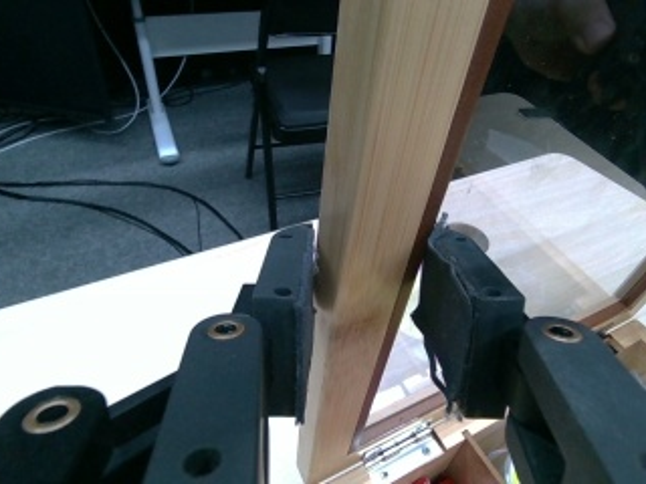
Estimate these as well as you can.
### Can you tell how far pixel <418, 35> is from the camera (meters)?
Its depth is about 0.068m.

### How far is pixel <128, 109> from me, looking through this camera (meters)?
Its depth is about 1.854m.

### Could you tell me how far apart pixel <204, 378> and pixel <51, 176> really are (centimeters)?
Close to 174.0cm.

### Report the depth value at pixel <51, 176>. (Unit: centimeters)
Roughly 152.0cm from the viewpoint.

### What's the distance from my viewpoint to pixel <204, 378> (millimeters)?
I'd estimate 61mm.

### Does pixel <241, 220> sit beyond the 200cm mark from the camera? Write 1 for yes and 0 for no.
0

